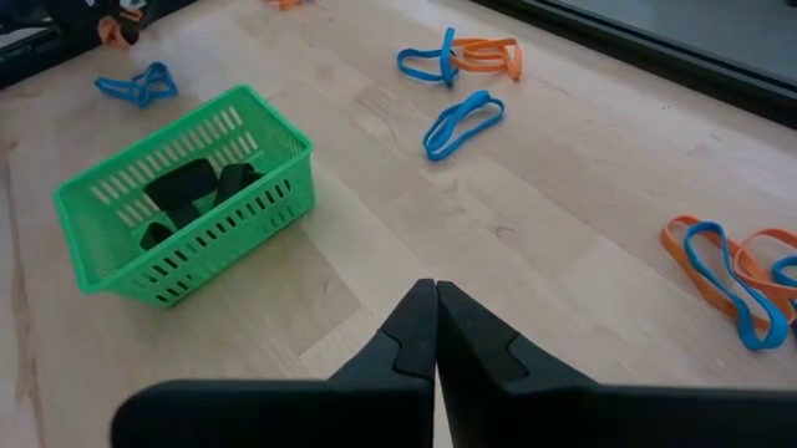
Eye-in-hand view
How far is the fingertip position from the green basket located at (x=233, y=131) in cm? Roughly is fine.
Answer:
Around 27cm to the green basket.
